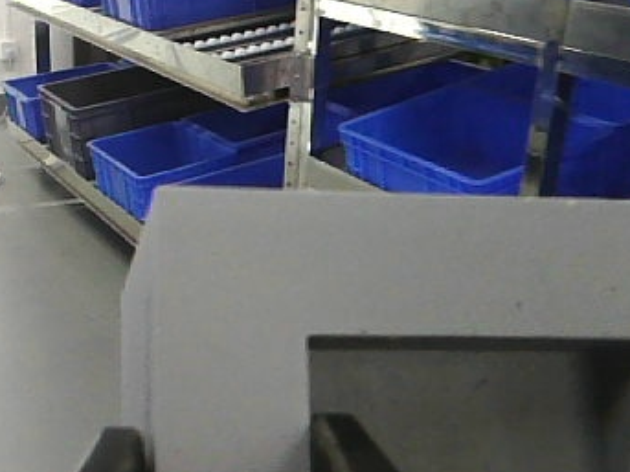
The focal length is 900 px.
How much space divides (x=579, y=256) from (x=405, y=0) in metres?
1.602

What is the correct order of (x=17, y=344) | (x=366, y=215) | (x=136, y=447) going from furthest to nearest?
(x=17, y=344) > (x=366, y=215) > (x=136, y=447)

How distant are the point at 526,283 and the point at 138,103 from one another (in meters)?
2.854

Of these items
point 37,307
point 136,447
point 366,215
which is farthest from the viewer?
point 37,307

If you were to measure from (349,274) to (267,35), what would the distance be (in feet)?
7.480

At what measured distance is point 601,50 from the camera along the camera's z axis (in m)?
1.335

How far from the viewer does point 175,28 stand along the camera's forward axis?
235.0 centimetres

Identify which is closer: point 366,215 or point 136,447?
point 136,447

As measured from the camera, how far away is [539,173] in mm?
1463

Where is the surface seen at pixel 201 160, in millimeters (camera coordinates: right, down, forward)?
(-351, -233, 2789)

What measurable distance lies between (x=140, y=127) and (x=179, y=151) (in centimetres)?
15.7

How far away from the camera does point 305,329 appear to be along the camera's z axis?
0.396 feet

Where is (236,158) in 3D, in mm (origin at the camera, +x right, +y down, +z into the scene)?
(-227, -223, 2610)

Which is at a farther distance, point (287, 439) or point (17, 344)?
point (17, 344)

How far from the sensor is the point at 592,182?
63.80 inches

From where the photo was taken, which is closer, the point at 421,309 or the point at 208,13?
the point at 421,309

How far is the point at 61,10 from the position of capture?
9.375 feet

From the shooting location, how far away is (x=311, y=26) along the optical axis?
1.939m

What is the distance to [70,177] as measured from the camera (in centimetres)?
298.8

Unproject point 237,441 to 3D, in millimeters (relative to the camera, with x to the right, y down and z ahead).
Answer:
(-10, 26, 114)

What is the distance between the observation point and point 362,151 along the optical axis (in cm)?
182.9

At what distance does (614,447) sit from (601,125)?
5.347 ft

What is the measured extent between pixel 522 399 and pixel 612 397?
13 mm
